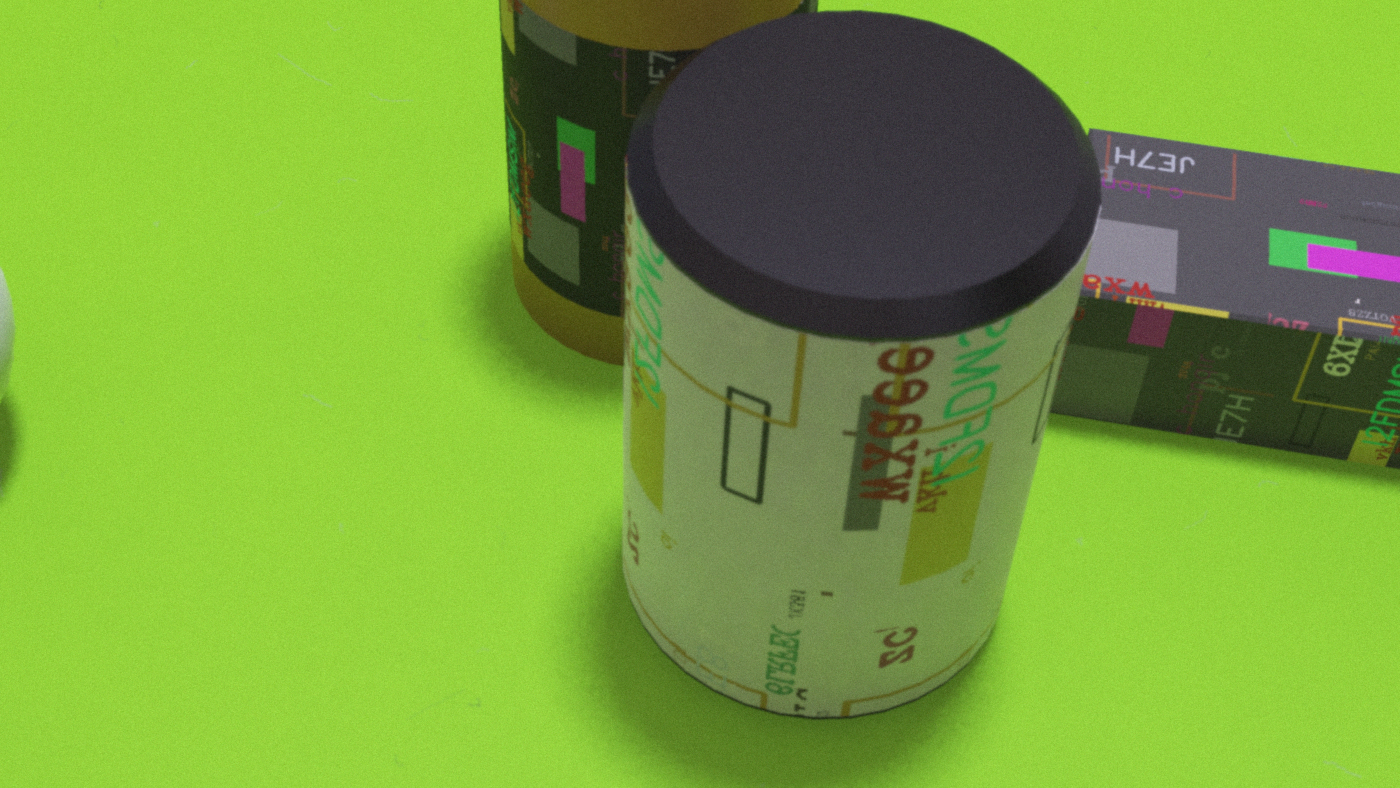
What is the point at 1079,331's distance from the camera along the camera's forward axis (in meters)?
0.41

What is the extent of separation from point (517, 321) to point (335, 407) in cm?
4.4

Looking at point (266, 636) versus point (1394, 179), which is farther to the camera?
point (1394, 179)

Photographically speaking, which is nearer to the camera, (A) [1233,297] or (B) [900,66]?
(B) [900,66]

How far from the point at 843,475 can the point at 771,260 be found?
0.130ft

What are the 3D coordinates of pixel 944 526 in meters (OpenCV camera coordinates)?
(0.040, 0.022, 0.333)

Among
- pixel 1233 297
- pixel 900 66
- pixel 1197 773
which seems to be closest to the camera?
pixel 900 66

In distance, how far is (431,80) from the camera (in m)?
0.49

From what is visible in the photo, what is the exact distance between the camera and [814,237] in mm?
302

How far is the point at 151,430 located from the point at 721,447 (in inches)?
5.80

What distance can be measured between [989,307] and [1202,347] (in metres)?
0.12

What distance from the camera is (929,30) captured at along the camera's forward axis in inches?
13.16

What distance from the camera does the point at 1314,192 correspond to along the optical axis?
42.0 cm

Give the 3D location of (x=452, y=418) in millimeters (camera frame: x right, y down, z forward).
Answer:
(-51, 5, 420)

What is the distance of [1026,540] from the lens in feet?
1.33

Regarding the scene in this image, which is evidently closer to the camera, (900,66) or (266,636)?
(900,66)

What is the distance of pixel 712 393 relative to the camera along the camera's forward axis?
315 mm

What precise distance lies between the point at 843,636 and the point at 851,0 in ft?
0.71

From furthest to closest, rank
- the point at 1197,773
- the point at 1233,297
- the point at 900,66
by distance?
the point at 1233,297, the point at 1197,773, the point at 900,66

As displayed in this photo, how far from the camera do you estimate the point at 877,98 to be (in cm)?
32.3

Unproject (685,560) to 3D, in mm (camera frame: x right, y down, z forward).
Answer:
(-2, 29, 352)

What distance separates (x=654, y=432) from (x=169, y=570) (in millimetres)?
113

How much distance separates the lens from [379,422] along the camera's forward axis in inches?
16.48
